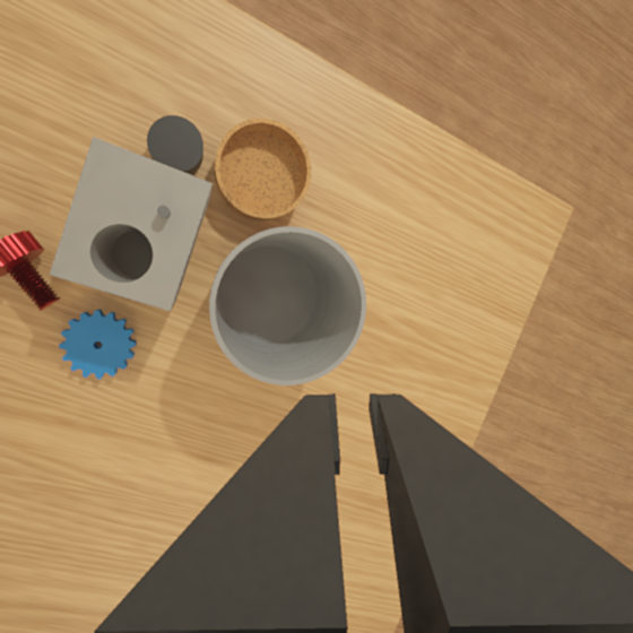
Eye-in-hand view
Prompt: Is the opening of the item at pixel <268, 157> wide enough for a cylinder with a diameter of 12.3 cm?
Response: No

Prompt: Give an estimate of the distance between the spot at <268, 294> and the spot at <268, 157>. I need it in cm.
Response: 10.5 cm

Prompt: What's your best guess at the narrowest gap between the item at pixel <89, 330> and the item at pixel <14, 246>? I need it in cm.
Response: 1.5 cm

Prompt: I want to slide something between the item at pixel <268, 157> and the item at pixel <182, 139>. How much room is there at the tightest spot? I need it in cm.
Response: 0.9 cm

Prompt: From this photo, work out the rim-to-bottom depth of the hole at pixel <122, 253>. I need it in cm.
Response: 6.5 cm

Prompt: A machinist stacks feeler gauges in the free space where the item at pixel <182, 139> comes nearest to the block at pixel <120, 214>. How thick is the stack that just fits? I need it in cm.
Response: 0.5 cm

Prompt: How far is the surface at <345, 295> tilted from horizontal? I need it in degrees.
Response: 87°

